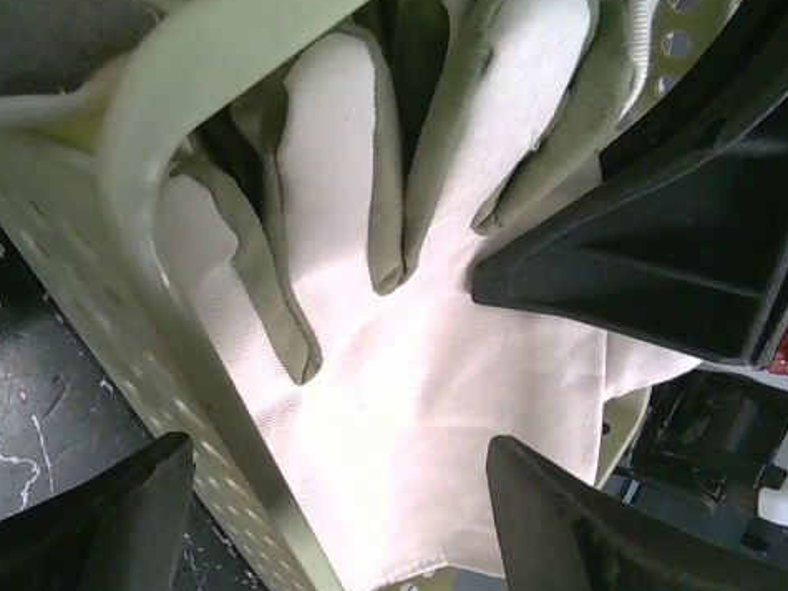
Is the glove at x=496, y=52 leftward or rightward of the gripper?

That's right.

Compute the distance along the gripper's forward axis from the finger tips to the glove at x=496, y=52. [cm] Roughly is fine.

7 centimetres more.

